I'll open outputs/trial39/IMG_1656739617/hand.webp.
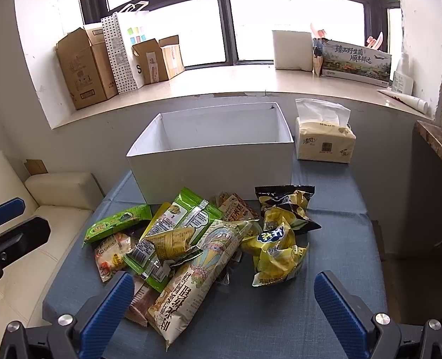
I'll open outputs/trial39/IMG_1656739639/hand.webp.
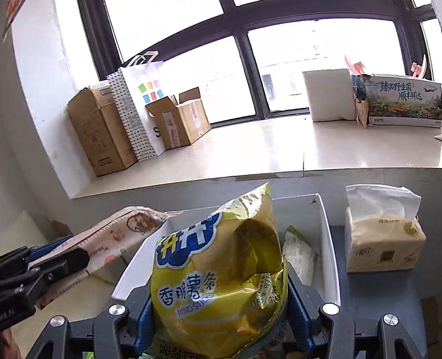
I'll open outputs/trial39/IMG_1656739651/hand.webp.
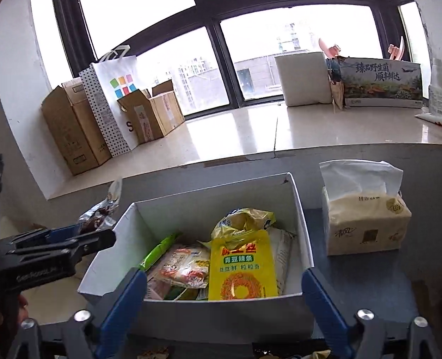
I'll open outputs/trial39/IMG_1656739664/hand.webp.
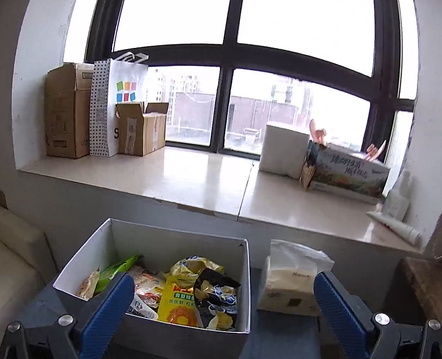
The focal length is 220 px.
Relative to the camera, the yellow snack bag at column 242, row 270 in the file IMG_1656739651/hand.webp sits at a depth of 24 centimetres.
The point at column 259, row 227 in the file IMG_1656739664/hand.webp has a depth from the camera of 46 centimetres.
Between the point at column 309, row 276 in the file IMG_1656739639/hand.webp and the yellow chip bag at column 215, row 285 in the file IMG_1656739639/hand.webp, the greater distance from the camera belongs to the point at column 309, row 276 in the file IMG_1656739639/hand.webp.
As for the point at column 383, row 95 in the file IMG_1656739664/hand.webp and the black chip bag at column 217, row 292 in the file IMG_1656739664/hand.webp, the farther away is the point at column 383, row 95 in the file IMG_1656739664/hand.webp.
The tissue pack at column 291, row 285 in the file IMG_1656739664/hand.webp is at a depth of 35 centimetres.
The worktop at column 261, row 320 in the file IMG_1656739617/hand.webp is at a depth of 23 centimetres.
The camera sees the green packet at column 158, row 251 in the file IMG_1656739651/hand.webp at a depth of 33 centimetres.
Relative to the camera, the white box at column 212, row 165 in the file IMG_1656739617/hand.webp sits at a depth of 36 centimetres.
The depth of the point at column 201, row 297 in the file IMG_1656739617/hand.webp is 22 centimetres.
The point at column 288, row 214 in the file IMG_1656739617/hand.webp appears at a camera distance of 32 centimetres.
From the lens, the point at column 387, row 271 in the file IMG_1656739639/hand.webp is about 26 centimetres away.
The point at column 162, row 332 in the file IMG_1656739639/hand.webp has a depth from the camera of 7 centimetres.
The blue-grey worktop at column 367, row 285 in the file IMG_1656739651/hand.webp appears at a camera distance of 23 centimetres.
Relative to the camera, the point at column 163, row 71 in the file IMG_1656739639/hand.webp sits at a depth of 92 centimetres.
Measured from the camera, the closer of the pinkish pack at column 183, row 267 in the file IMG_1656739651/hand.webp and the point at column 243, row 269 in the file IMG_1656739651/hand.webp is the point at column 243, row 269 in the file IMG_1656739651/hand.webp.
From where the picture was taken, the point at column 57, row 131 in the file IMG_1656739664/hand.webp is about 71 centimetres away.
